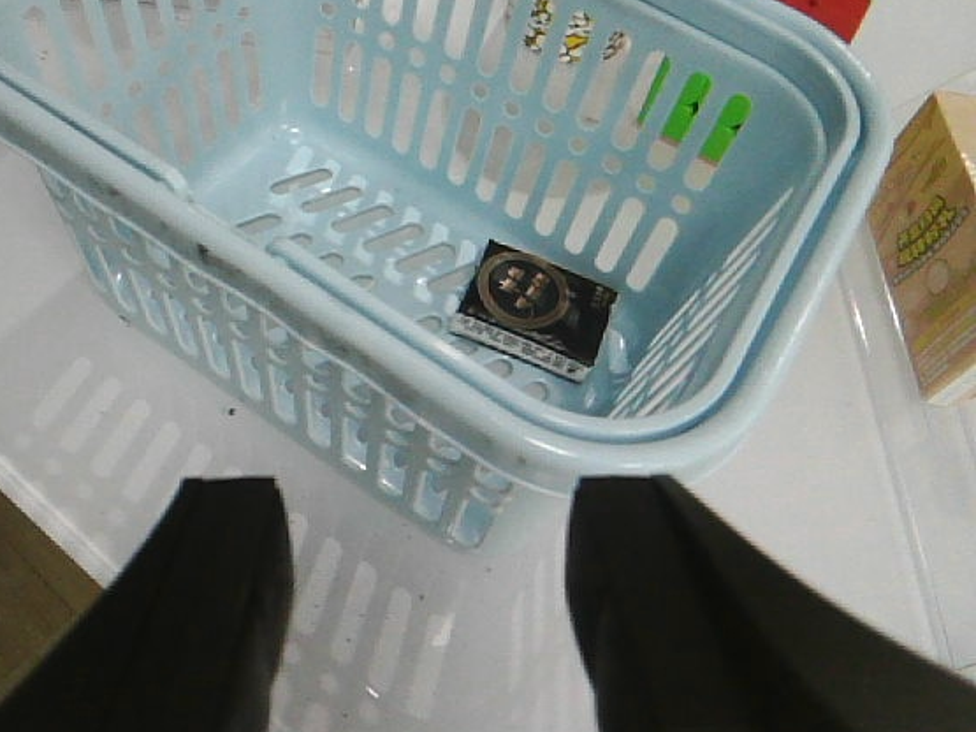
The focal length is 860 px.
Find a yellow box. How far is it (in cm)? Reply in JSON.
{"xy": [924, 222], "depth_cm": 47.9}
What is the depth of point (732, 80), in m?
0.354
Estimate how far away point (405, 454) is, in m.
0.332
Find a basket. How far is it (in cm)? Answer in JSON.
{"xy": [285, 113], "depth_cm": 51.1}
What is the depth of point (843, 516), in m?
0.432
